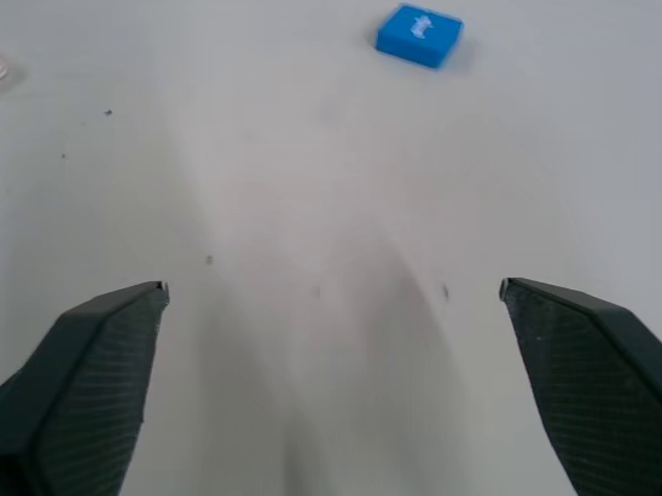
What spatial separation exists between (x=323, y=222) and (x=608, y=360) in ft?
0.369

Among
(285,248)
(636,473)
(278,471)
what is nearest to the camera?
(636,473)

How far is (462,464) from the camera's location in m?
0.120

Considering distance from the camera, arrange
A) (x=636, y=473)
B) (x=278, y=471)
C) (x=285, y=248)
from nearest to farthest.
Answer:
(x=636, y=473), (x=278, y=471), (x=285, y=248)

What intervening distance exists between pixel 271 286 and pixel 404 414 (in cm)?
5.6

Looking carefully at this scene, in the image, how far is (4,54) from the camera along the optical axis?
0.221 m

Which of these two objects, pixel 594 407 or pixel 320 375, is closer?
pixel 594 407

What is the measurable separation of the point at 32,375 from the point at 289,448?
7.7 cm

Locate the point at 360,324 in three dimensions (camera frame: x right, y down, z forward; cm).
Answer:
(0.9, 2.3, 14.6)

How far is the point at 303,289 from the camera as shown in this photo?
15.3 cm

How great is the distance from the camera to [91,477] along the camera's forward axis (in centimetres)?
6.5

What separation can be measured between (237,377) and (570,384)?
8.6 cm

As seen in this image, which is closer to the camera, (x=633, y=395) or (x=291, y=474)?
(x=633, y=395)

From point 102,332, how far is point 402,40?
8.23 inches

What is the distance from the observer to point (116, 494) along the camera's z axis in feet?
0.248

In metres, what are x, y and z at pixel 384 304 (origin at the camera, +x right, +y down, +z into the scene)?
(0.017, 0.018, 0.151)

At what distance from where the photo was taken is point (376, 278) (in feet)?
0.515

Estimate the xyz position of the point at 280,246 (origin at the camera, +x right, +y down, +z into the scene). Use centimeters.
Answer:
(-1.7, 0.0, 16.3)

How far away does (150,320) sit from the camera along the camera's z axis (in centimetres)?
9.3

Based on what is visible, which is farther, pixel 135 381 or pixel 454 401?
pixel 454 401

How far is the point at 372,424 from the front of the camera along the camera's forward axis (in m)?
0.128

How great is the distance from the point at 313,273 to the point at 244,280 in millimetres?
23

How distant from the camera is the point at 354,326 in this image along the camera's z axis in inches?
5.72
